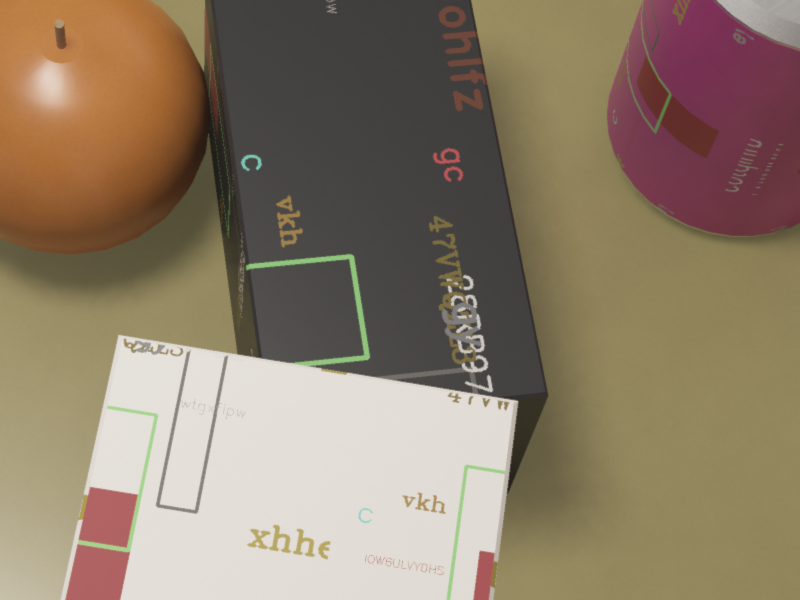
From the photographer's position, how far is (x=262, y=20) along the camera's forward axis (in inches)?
21.21

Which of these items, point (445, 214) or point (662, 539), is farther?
point (662, 539)

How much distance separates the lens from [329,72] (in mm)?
534

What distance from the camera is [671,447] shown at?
0.58 metres

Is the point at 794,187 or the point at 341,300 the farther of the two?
the point at 794,187

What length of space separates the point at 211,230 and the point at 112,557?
0.859 ft

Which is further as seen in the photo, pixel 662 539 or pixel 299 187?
pixel 662 539

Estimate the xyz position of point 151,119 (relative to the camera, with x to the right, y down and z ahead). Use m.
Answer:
(-0.065, -0.047, 0.537)

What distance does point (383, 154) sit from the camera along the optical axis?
52.5 centimetres

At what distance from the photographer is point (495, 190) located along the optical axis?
0.52 m

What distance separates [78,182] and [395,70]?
0.09 m

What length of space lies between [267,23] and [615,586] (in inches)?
7.01

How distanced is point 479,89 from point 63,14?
0.11 metres

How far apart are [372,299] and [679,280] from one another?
0.419 ft

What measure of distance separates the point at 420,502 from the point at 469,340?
0.525ft

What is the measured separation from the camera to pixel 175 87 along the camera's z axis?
1.783 feet

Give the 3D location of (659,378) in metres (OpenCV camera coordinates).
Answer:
(0.074, 0.022, 0.586)

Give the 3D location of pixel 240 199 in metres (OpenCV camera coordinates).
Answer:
(-0.040, -0.025, 0.516)

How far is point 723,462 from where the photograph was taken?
57.7 centimetres

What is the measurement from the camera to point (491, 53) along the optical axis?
2.056 ft

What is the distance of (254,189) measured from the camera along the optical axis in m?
0.52
